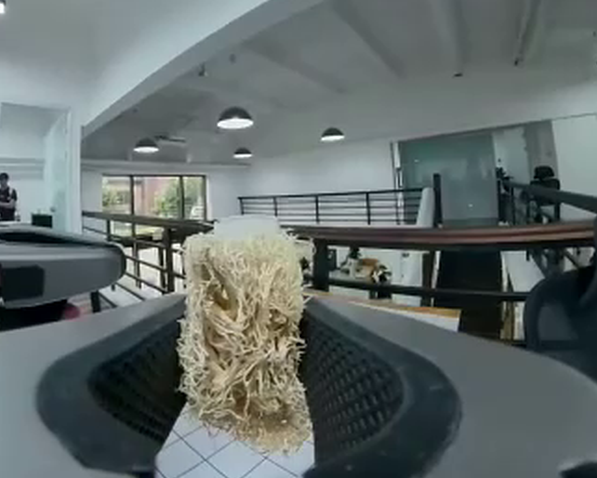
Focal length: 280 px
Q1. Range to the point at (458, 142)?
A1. The depth is 5.91 metres.

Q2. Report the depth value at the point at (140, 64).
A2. Somewhere near 1.84 metres.

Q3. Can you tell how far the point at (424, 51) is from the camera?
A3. 4.30 metres from the camera.

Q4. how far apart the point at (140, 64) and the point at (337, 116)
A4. Approximately 5.53 metres.

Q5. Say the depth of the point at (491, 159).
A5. Somewhere near 5.65 metres.

